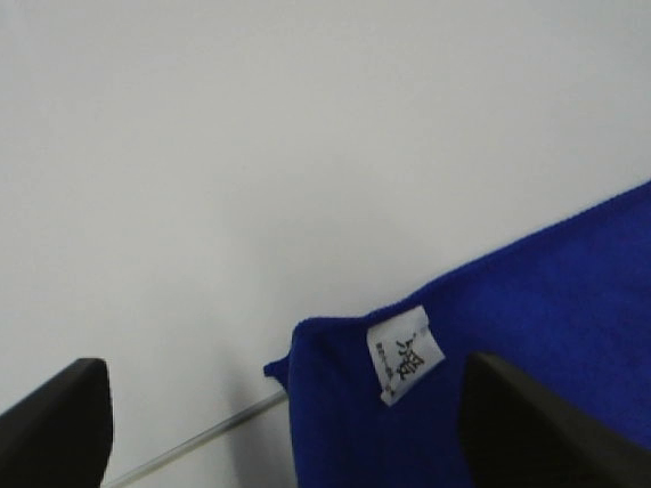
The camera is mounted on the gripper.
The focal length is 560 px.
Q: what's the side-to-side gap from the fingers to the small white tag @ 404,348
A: right by 0.046 meters
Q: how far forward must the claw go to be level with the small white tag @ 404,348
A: ~0.080 meters
